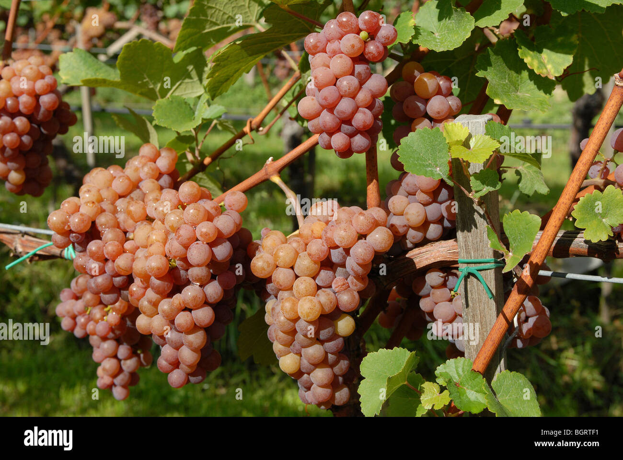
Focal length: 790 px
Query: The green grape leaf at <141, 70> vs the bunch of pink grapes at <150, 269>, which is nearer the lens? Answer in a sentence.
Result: Of the green grape leaf at <141, 70> and the bunch of pink grapes at <150, 269>, the lower depth value goes to the bunch of pink grapes.
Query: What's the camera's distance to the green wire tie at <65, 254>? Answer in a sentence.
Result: The depth at the green wire tie at <65, 254> is 60.8 centimetres.
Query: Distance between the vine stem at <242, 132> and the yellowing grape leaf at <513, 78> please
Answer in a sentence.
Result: The Euclidean distance from the vine stem at <242, 132> to the yellowing grape leaf at <513, 78> measures 21.3 centimetres.
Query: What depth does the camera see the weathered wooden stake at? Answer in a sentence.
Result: The depth at the weathered wooden stake is 49.7 centimetres.
